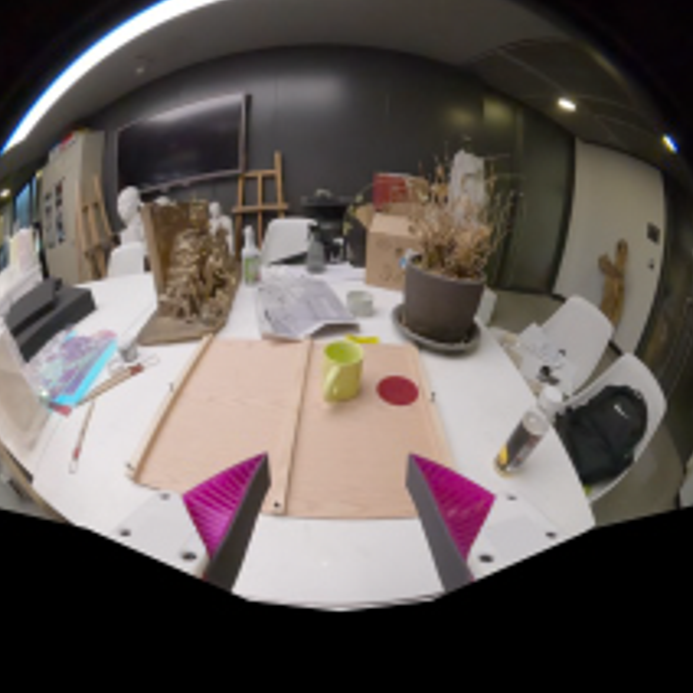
Measured from the camera, the closer of the white desk at pixel (x=335, y=563) and the red dish at pixel (x=397, y=390) is the white desk.
As the crow flies, the red dish at pixel (x=397, y=390) to the white desk at pixel (x=335, y=563) is 384 mm.
distance from the potted plant at pixel (x=449, y=289) to the yellow-green cup at pixel (x=344, y=371) is roughly 334 mm
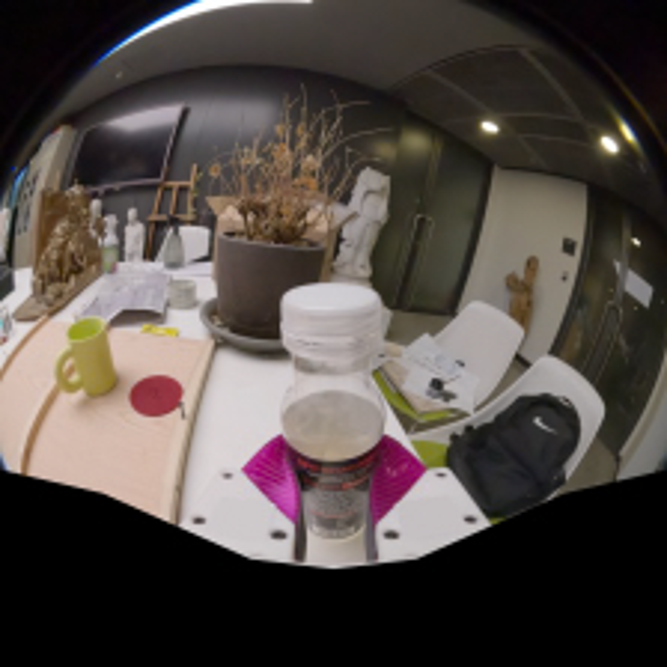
Measured from the camera, the closer of point (x=439, y=177) and point (x=192, y=189) is point (x=192, y=189).
As the crow flies, the white-capped plastic bottle at pixel (x=332, y=418) to point (x=370, y=203) is 2231 mm.
distance from point (x=394, y=224) to point (x=534, y=293) is roughly 2032 mm
